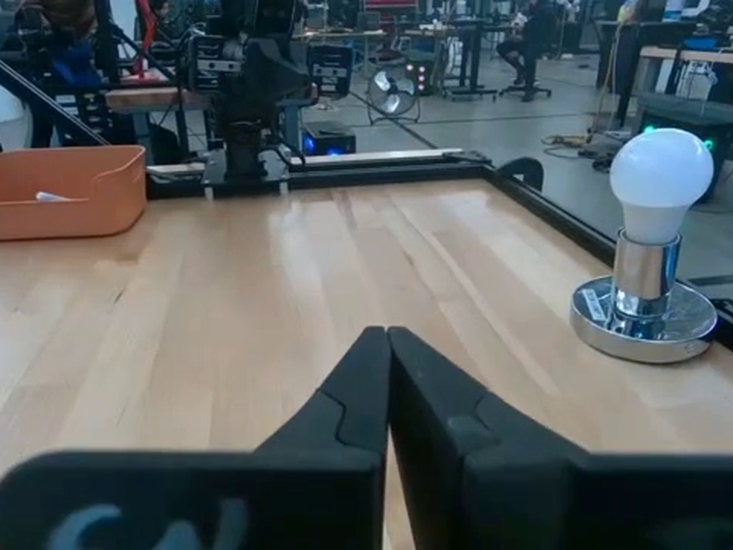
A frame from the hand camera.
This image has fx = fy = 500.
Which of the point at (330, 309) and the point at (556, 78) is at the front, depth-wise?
The point at (330, 309)
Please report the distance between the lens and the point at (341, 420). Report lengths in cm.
Roughly 6.6 cm
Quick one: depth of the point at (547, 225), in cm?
Roughly 57.9 cm
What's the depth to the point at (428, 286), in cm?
Roughly 45.9 cm
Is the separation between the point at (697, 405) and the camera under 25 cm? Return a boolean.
False
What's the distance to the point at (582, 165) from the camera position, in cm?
Roughly 343.5 cm
